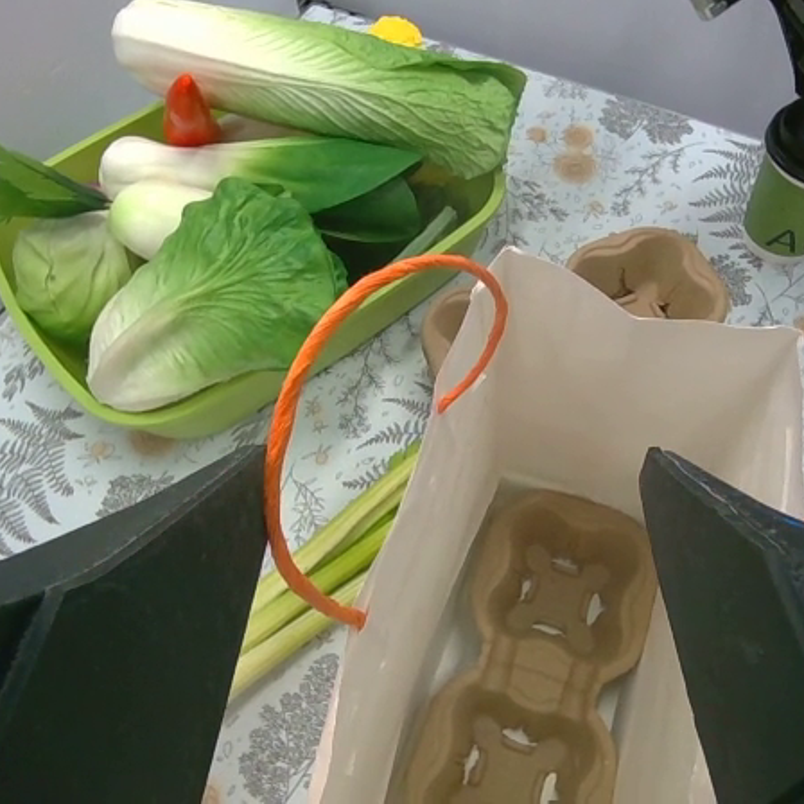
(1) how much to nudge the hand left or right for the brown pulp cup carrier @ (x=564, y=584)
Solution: 6.4 centimeters right
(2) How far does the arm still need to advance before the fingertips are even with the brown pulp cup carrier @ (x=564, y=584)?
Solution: 10.6 centimeters
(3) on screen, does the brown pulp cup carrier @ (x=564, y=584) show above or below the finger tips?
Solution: below
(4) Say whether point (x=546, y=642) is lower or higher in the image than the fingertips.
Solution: lower
